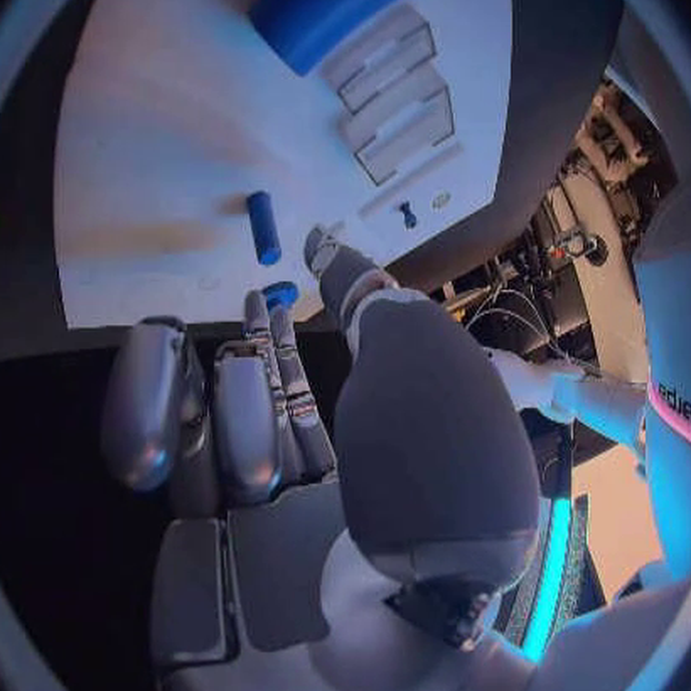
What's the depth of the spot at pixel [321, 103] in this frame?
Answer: Somewhere near 0.104 m.
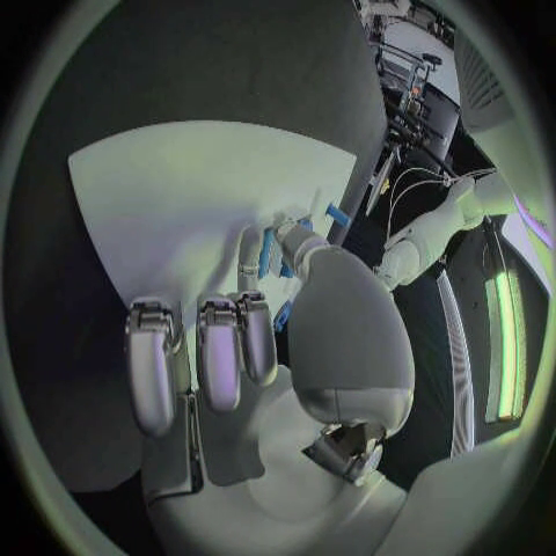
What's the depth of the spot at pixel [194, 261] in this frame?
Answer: Somewhere near 0.107 m.
